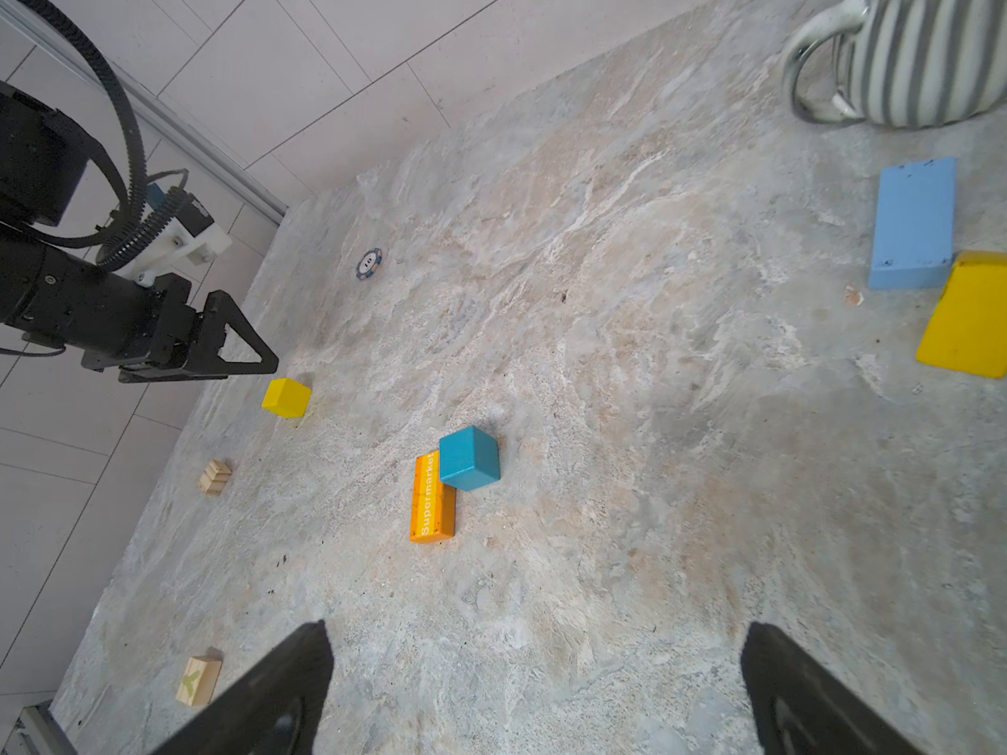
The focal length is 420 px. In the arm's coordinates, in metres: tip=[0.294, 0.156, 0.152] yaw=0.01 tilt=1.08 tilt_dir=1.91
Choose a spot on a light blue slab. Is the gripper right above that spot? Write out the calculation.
Light blue slab: pixel (913, 223)
Spot straight below the gripper: (680, 659)
Offset right in the image ≈ 0.146 m
Offset up in the image ≈ 0.169 m
Image right, in the arm's axes = (cos(yaw), sin(yaw)) = (cos(0.01), sin(0.01)) = (1.000, 0.010)
Image up, in the arm's axes = (-sin(yaw), cos(yaw)) = (-0.010, 1.000)
Move = offset right · image right + offset up · image up = 0.146 · (1.000, 0.010) + 0.169 · (-0.010, 1.000) = (0.144, 0.170) m
Target = tip + move = (0.294, 0.156) + (0.144, 0.170) = (0.438, 0.326) m
Length of the move = √(0.144² + 0.170²) = 0.223 m
Lined up (within 0.02 m)? 0.223 ≥ 0.02, so no
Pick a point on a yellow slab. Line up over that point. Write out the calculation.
Yellow slab: pixel (986, 313)
Spot straight below the gripper: (680, 659)
Offset right in the image ≈ 0.149 m
Offset up in the image ≈ 0.114 m
Image right, in the arm's axes = (cos(yaw), sin(yaw)) = (cos(0.01), sin(0.01)) = (1.000, 0.010)
Image up, in the arm's axes = (-sin(yaw), cos(yaw)) = (-0.010, 1.000)
Move = offset right · image right + offset up · image up = 0.149 · (1.000, 0.010) + 0.114 · (-0.010, 1.000) = (0.148, 0.115) m
Target = tip + move = (0.294, 0.156) + (0.148, 0.115) = (0.442, 0.271) m
Length of the move = √(0.148² + 0.115²) = 0.187 m
Lined up to begin with (within 0.02 m)? 0.187 ≥ 0.02, so no
